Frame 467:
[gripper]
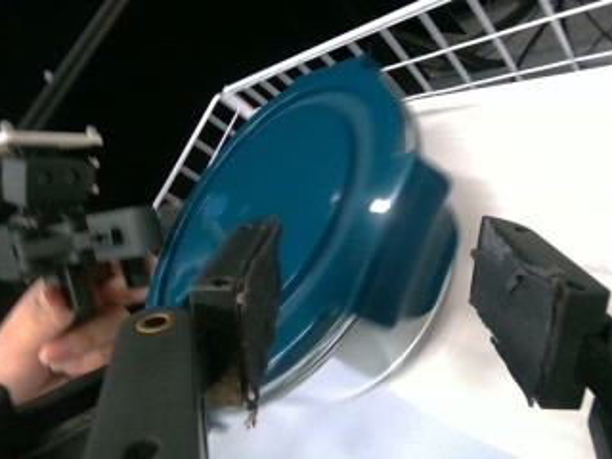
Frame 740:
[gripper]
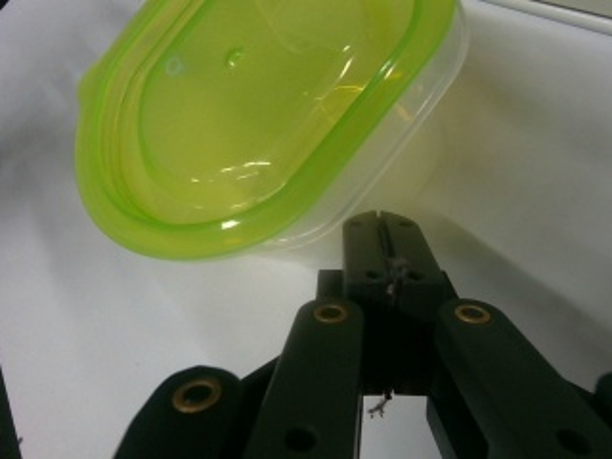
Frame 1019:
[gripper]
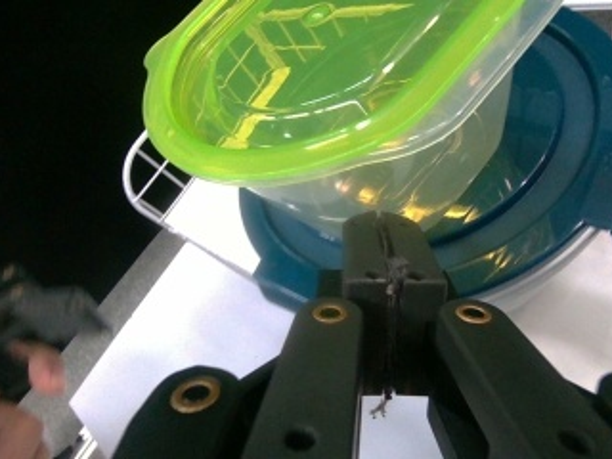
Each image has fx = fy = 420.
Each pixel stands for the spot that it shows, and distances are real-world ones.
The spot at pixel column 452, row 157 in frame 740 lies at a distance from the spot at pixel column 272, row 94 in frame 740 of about 8.9 centimeters.
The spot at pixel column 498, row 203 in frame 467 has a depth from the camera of 39.2 centimeters.
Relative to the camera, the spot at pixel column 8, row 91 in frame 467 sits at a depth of 104.4 centimeters.
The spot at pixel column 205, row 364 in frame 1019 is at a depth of 48.2 centimeters.
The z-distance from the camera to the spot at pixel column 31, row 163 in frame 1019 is 90.1 centimeters.
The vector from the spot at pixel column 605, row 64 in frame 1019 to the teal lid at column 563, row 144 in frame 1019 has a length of 3.5 centimeters.
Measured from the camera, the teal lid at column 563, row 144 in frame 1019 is 13.0 centimeters away.
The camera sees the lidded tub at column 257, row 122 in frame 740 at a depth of 18.2 centimeters.
